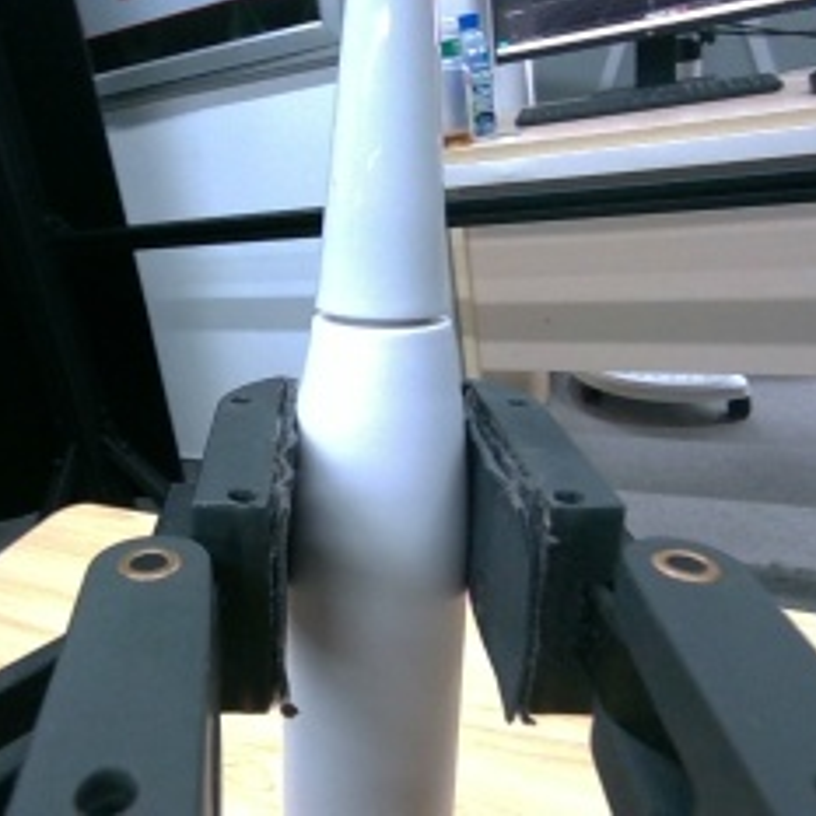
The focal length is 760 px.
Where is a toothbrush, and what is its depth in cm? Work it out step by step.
Pixel: (376, 485)
Endpoints: (300, 394), (462, 398)
Apparent span = sqrt((462 - 300)**2 + (398 - 394)**2) = 162 px
Real span ~ 2.0 cm
Depth = focal length * real span / apparent span = 760 * 2.0 / 162 = 9.4 cm
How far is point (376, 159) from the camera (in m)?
0.09
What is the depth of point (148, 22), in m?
1.45
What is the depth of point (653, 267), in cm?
121.2
